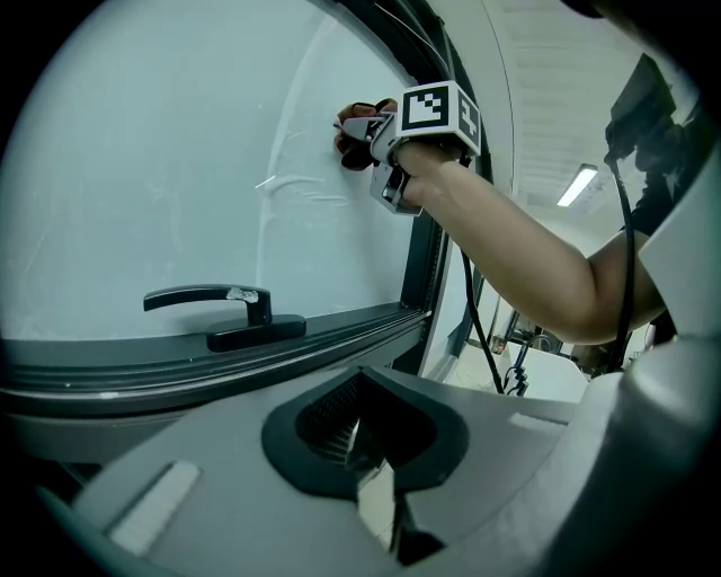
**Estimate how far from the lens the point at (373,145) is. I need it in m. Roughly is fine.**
0.17 meters

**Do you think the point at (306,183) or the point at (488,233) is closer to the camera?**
the point at (488,233)

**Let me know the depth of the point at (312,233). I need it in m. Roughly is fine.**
0.24 meters

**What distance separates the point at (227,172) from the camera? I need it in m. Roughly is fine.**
0.14 meters

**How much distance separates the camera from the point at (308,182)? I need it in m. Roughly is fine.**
0.22 meters

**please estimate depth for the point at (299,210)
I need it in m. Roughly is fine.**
0.22 meters

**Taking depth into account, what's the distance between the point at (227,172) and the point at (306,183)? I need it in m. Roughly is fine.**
0.11 meters

